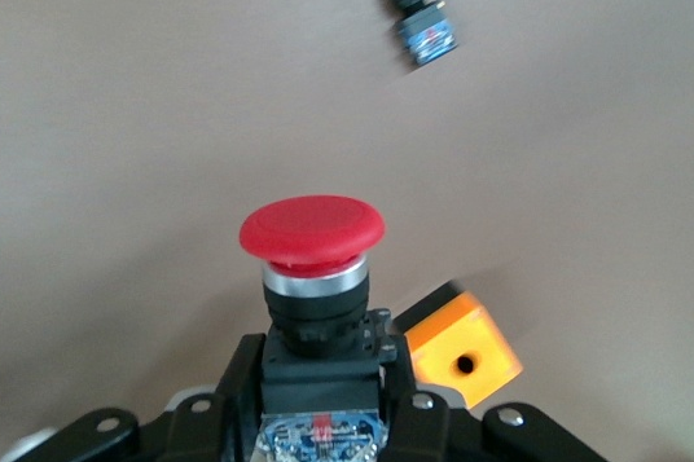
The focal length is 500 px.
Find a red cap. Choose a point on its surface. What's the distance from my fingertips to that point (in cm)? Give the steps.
Where the fingertips would meet: pixel (323, 360), depth ≈ 16.4 cm
Red cap: pixel (308, 234), depth ≈ 12.5 cm
Forward = object depth - fingertip depth = 12.5 - 16.4 = -3.9 cm
Right of the fingertips ≈ -0.1 cm
Down from the fingertips ≈ -4.6 cm
Total distance = sqrt(forward^2 + right^2 + down^2) = sqrt((-3.9)^2 + (-0.1)^2 + (-4.6)^2) = 6.0 cm
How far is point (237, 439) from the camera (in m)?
0.12
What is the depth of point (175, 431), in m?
0.11
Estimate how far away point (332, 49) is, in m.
0.41
